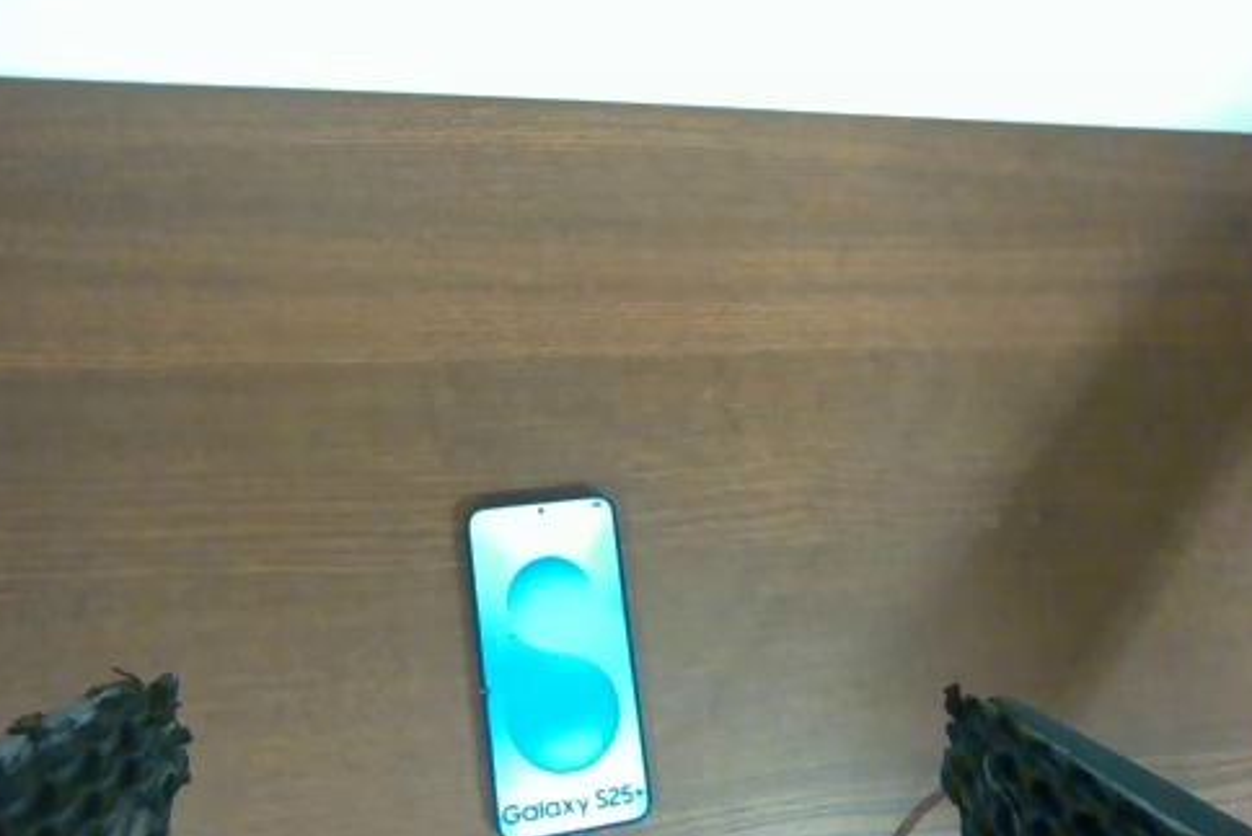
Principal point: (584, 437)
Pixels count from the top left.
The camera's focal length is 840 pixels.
Find the phone in the camera frame (x right, y down, z forward) and report its coordinates in inches.
-0.7, 2.5, 16.3
